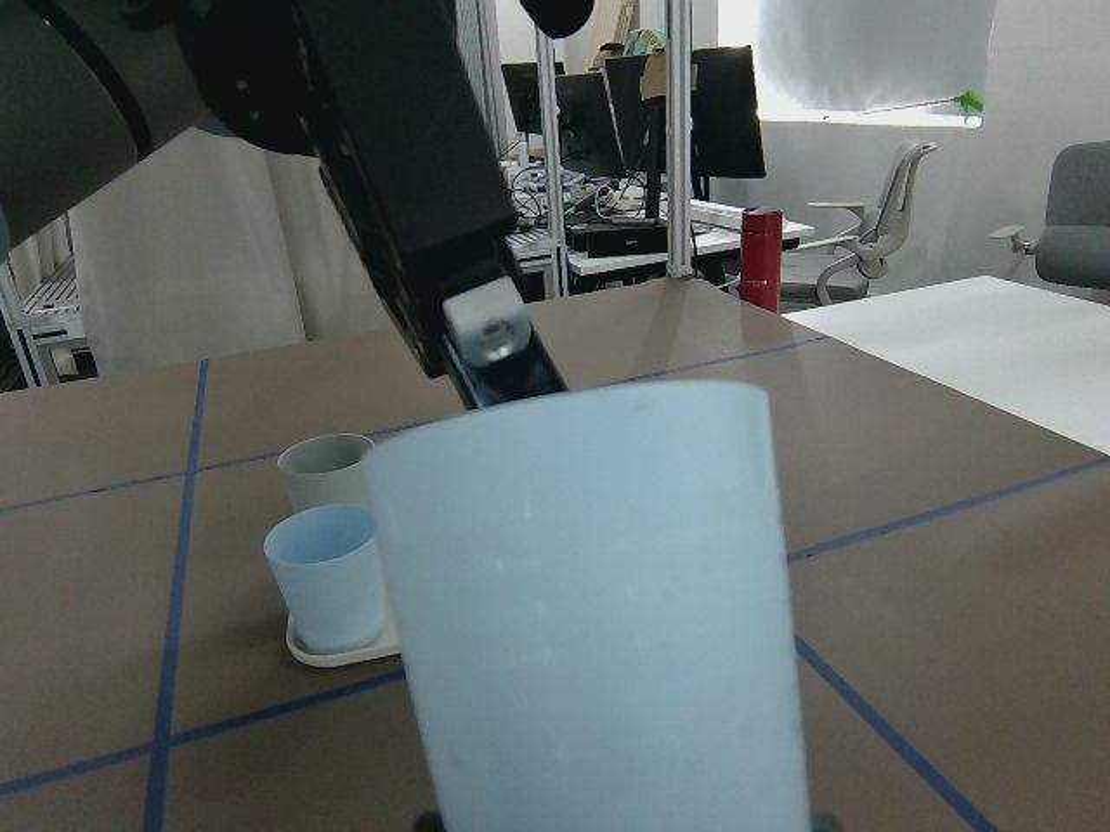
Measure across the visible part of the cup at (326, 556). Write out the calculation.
Physical size ≈ 10.1 cm
Opposite edges: (310, 508), (356, 646)
Apparent size = sqrt((356 - 310)^2 + (646 - 508)^2) = 145 px
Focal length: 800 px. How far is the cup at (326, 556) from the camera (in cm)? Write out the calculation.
Depth = focal length * physical size / apparent size = 800 * 10.1 / 145 = 55.7 cm
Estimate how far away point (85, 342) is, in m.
1.73
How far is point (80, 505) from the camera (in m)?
0.79
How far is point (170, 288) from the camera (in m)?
1.66
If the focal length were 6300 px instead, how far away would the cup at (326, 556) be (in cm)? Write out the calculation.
Depth = focal length * physical size / apparent size = 6300 * 10.1 / 145 = 438.8 cm
